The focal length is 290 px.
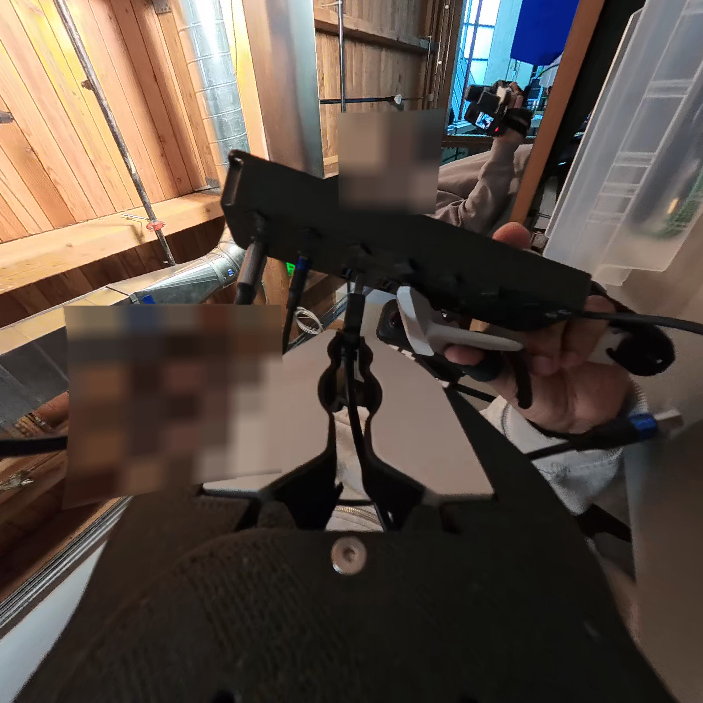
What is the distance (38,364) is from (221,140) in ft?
5.262

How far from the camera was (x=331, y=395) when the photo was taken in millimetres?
108

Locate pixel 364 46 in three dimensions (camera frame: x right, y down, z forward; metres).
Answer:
(0.159, -3.838, 3.709)

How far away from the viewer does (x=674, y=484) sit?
0.174 metres

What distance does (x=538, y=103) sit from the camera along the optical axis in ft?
4.613

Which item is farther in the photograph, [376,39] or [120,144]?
[376,39]

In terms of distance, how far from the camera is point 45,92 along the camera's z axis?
1653 mm

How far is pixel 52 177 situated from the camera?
1785 mm

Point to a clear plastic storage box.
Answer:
(639,152)

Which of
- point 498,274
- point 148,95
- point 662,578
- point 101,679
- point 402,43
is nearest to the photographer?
point 101,679

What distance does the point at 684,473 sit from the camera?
171mm

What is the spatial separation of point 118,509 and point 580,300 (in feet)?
10.728

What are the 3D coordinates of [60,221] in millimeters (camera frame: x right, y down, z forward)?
(-1849, -825, 1875)

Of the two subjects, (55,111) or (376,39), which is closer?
(55,111)

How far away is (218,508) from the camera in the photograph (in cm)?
6.1

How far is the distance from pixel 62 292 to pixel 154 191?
0.971 m

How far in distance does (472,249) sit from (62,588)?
3293 millimetres

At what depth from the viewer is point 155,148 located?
2180 millimetres
